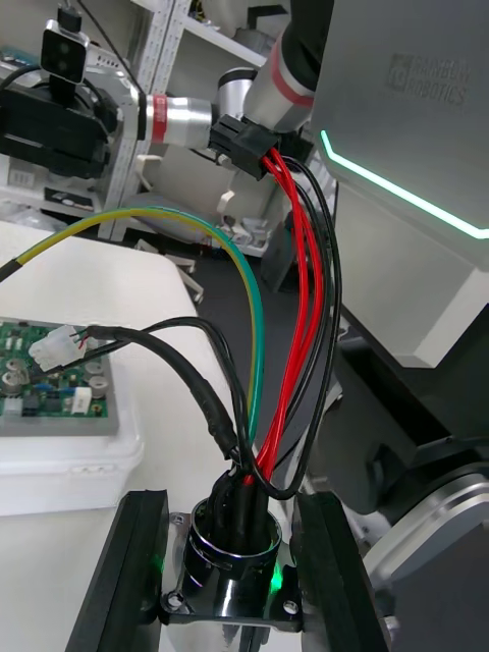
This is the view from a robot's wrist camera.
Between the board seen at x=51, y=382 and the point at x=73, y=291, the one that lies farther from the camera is the point at x=73, y=291.
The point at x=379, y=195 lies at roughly 0.264 meters from the camera.
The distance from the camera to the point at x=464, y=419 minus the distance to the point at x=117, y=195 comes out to -2.267 meters.
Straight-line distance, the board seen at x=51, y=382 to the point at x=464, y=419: 0.359 meters.
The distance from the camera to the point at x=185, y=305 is 0.973 meters.
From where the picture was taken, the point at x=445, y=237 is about 0.210 meters away.
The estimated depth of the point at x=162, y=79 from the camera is 2.211 meters.
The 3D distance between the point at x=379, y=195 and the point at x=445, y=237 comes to 0.069 meters.
